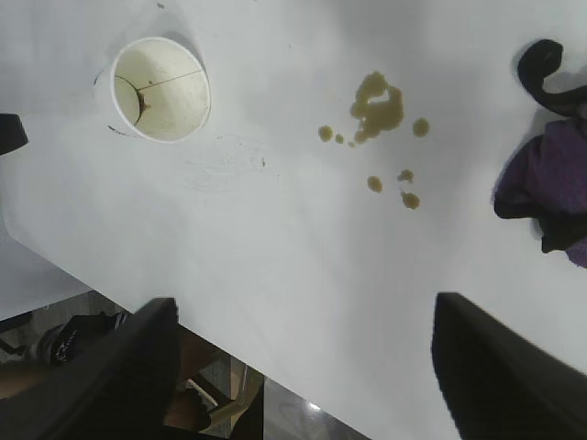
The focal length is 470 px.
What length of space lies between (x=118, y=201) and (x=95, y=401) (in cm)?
47.4

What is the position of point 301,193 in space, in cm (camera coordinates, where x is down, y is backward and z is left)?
(-1.2, -36.7, -0.4)

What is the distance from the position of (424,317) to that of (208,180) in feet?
0.730

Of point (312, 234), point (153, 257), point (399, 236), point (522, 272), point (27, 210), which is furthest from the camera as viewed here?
point (27, 210)

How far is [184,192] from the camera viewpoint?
0.450 m

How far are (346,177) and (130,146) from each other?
260mm

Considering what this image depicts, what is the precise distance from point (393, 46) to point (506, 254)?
0.480 ft

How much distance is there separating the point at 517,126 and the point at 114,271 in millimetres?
460

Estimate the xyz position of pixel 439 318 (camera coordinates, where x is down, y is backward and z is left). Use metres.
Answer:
(0.027, -0.116, -0.035)

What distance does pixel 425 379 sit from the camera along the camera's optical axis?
32.7 centimetres

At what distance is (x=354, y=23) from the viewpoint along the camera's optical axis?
315 mm

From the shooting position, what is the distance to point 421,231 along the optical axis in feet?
1.019

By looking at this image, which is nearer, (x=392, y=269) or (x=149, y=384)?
(x=149, y=384)

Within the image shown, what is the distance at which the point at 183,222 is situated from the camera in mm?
459

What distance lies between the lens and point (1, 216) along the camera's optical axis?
73.8 centimetres

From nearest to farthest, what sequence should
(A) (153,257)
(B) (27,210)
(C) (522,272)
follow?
1. (C) (522,272)
2. (A) (153,257)
3. (B) (27,210)

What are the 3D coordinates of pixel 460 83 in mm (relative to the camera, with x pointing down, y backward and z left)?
(-74, -279, -97)

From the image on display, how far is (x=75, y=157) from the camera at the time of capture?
0.559 m

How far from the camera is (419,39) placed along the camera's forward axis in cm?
29.0

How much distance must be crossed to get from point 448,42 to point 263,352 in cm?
29.1

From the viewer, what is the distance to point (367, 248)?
33.9cm

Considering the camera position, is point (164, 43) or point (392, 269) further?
point (164, 43)

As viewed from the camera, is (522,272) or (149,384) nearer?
(149,384)
